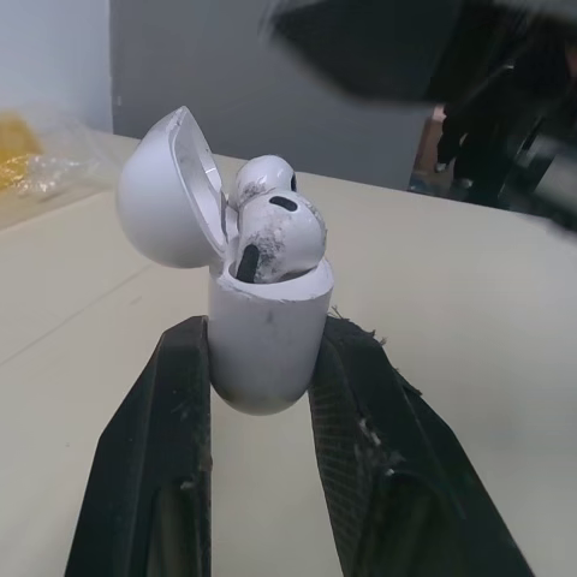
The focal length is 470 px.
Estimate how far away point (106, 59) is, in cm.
82.5
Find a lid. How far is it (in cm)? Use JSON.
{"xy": [168, 189], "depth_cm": 6.6}
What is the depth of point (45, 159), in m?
0.506
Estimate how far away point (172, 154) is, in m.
0.069
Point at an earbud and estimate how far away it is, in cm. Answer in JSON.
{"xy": [281, 245], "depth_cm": 7.1}
